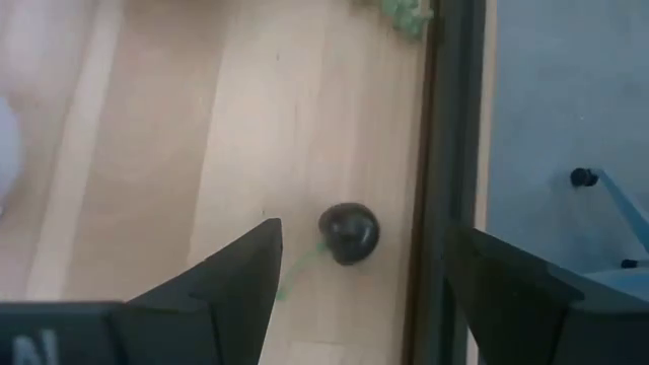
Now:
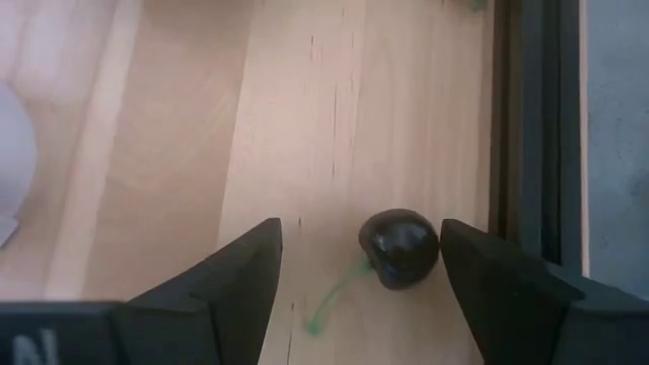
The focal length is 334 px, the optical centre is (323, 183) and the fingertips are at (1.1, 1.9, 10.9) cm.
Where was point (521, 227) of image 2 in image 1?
[436, 218]
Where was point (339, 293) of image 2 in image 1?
[298, 268]
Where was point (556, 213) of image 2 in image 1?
[461, 208]
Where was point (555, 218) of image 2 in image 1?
[458, 210]
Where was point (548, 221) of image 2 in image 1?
[455, 214]
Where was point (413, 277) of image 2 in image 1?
[359, 256]
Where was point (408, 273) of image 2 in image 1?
[355, 252]
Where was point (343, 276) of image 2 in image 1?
[303, 254]
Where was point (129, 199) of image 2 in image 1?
[111, 190]
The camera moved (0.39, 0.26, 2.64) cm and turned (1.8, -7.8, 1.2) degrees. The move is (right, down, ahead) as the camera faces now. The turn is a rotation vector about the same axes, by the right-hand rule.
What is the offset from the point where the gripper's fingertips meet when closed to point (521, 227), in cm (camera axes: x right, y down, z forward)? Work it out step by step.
Match in image 1: (436, 218)
Lens distortion: small
Corrected for the turn = (436, 218) rotated by (-1.8, 7.8, -1.2) degrees = (491, 228)
Disparity in x = 491 − 521 = -30 px
Pixels from centre = 491 − 323 = 168 px
Depth = (focal length × move right − pixels from centre × move ahead) / disparity = (334 × 0.39 − 168 × 2.64) / (-30) = (130.26 − 443.52) / (-30) = -313.26 / (-30) = 10.4 cm
Right of the camera = (x − centre x) × depth / focal length = (521 − 323) × 10.4 / 334 = 6.2 cm
Down from the camera = (y − centre y) × depth / focal length = (227 − 183) × 10.4 / 334 = 1.4 cm
From the fingertips = (right, down, depth) − fingertips = (6.2, 1.4, 10.4) − (1.1, 1.9, 10.9) = (5.1, -0.5, -0.5) cm
Between the fingers? no
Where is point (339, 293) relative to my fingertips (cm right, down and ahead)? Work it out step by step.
Match in image 1: (298, 268)
Lens distortion: small
Corrected for the turn = (298, 268) rotated by (-1.8, 7.8, -1.2) degrees = (345, 279)
Disparity in y = 279 − 293 = -14 px
Pixels from centre = 279 − 183 = 96 px
Depth = (focal length × move down − pixels from centre × move ahead) / disparity = (334 × 0.26 − 96 × 2.64) / (-14) = (86.84 − 253.44) / (-14) = -166.6 / (-14) = 11.9 cm
Right of the camera = (x − centre x) × depth / focal length = (339 − 323) × 11.9 / 334 = 0.6 cm
Down from the camera = (y − centre y) × depth / focal length = (293 − 183) × 11.9 / 334 = 3.9 cm
From the fingertips = (right, down, depth) − fingertips = (0.6, 3.9, 11.9) − (1.1, 1.9, 10.9) = (-0.5, 2.0, 1.0) cm
Between the fingers? no
